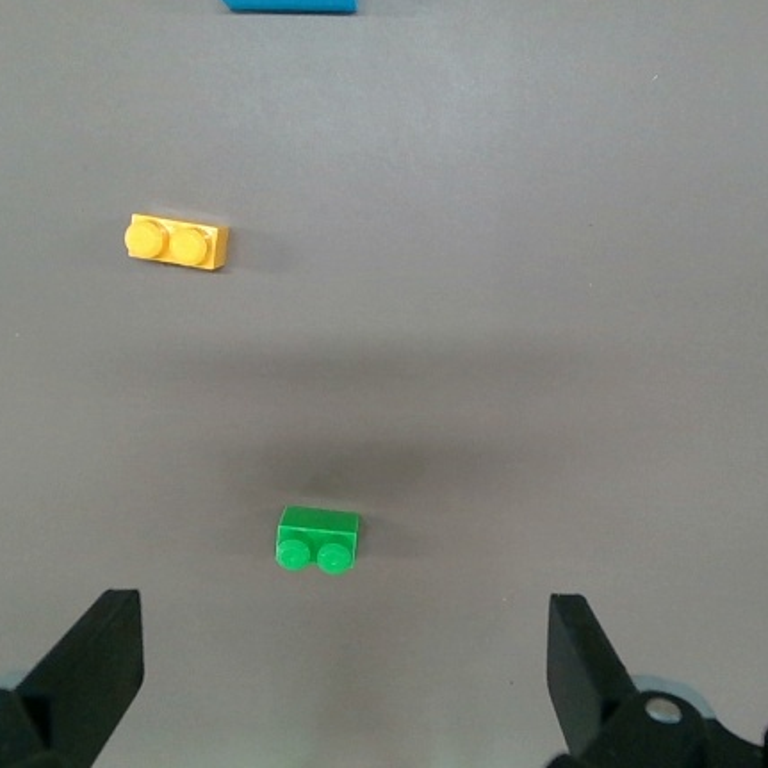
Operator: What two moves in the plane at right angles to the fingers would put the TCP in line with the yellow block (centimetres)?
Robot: left by 15.3 cm, then up by 10.9 cm
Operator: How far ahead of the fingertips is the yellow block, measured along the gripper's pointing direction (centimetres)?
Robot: 34.3 cm
